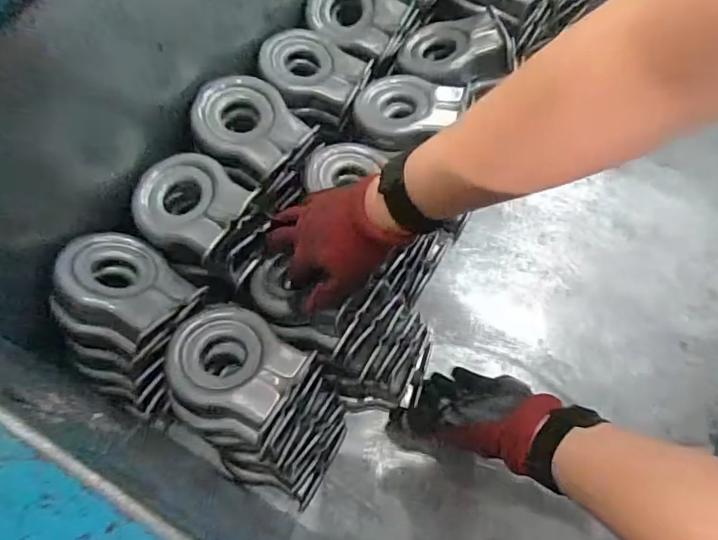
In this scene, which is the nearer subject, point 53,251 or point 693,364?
point 53,251

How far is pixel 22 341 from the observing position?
493 millimetres

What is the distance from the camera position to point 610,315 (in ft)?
2.069

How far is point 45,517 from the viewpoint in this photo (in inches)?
6.77

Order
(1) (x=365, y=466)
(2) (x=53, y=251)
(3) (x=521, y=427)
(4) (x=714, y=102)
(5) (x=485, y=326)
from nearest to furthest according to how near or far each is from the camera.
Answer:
(4) (x=714, y=102), (3) (x=521, y=427), (2) (x=53, y=251), (1) (x=365, y=466), (5) (x=485, y=326)

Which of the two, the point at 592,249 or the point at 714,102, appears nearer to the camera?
the point at 714,102

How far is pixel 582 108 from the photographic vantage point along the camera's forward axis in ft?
0.886

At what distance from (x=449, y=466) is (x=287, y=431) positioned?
0.189 meters

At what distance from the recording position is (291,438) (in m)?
0.480

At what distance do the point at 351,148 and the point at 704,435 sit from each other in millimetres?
476

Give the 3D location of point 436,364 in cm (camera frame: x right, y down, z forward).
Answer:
(8.7, 10.5, 59.2)

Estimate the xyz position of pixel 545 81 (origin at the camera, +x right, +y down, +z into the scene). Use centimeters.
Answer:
(9.7, -9.8, 27.5)

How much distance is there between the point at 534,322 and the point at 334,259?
31.0 cm

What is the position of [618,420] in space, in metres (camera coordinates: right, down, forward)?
(0.275, 0.160, 0.561)

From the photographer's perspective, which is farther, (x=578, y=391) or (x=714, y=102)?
(x=578, y=391)

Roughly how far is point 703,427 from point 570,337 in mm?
157

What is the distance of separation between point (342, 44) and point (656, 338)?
510 mm

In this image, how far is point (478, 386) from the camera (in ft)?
1.645

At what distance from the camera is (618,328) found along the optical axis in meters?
0.623

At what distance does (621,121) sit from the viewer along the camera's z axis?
0.272 m

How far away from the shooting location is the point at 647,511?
11.57 inches

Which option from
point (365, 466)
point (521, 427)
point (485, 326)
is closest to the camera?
point (521, 427)

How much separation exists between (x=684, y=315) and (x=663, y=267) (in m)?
0.063
